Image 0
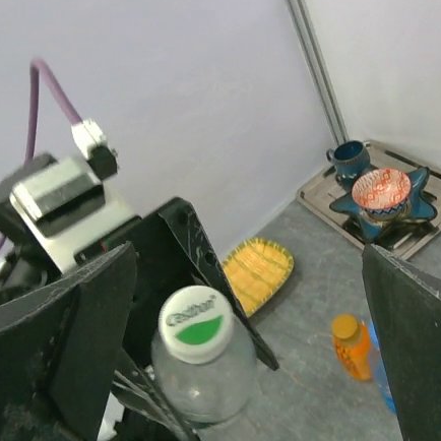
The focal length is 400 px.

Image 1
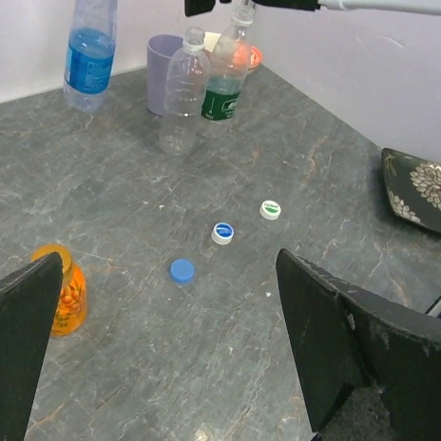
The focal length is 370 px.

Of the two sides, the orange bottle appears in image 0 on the right.
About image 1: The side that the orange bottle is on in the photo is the left.
